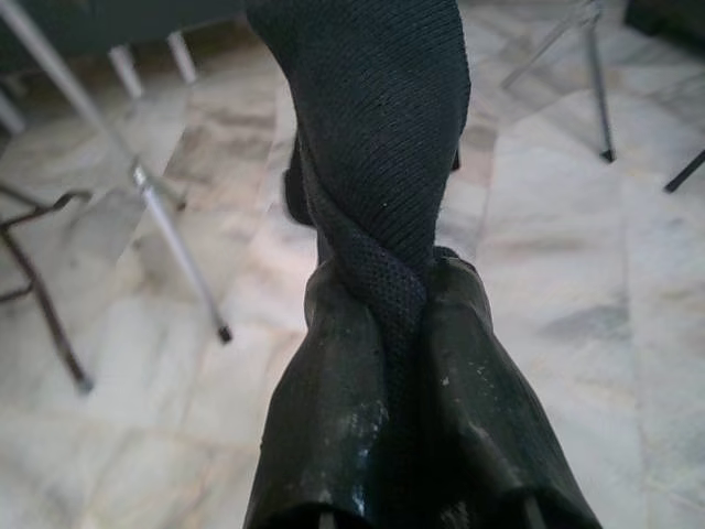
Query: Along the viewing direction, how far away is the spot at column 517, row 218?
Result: 102.9 cm.
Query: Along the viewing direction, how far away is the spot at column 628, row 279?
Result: 91.5 cm.
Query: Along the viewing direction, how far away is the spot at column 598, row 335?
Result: 85.3 cm.
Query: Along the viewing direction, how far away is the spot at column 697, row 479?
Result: 70.3 cm.
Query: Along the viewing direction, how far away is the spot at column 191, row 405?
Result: 84.0 cm.
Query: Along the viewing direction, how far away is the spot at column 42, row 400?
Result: 86.4 cm.
